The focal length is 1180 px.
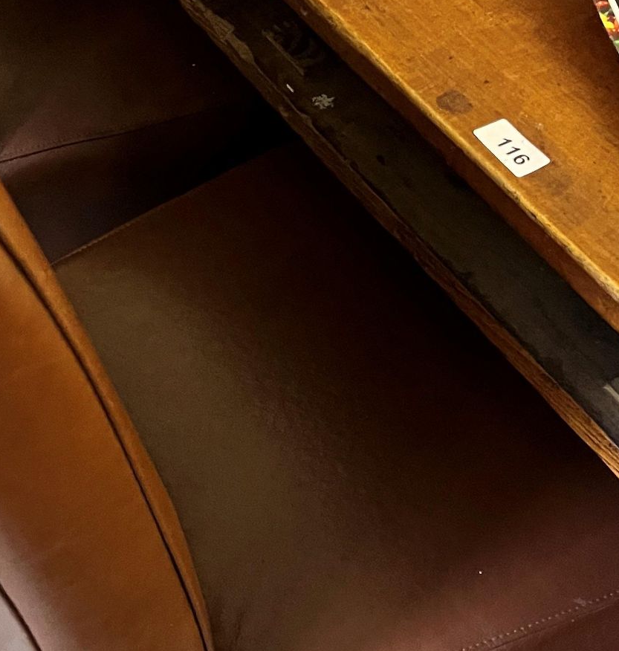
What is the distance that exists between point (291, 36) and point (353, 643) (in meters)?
0.36

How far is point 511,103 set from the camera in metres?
0.53

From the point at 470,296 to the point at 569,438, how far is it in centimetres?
16

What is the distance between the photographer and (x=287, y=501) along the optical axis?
2.25 ft

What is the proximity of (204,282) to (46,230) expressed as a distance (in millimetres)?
187

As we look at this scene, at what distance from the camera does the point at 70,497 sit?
0.39 m

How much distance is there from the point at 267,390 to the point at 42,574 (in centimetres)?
34

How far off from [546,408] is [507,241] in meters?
0.14

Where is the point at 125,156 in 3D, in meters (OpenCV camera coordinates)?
(-0.14, -0.13, 0.88)

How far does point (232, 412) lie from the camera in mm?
719

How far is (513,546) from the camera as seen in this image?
2.26 feet

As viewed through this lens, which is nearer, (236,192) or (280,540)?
(280,540)

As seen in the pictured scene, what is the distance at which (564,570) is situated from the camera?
684 millimetres

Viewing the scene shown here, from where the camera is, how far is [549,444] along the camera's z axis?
73cm

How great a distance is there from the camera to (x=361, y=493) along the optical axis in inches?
27.4

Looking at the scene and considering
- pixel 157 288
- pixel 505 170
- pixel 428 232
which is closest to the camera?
pixel 505 170

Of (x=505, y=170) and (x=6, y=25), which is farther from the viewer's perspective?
(x=6, y=25)

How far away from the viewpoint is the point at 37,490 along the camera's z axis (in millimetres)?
373

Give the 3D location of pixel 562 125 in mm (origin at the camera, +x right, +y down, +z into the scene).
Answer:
(109, -87, 524)

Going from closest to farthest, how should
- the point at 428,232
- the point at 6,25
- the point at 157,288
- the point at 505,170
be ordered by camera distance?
1. the point at 505,170
2. the point at 428,232
3. the point at 157,288
4. the point at 6,25

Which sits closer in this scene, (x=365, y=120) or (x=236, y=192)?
(x=365, y=120)

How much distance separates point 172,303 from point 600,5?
34cm

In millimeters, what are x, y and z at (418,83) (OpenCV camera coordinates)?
(48, -107, 529)
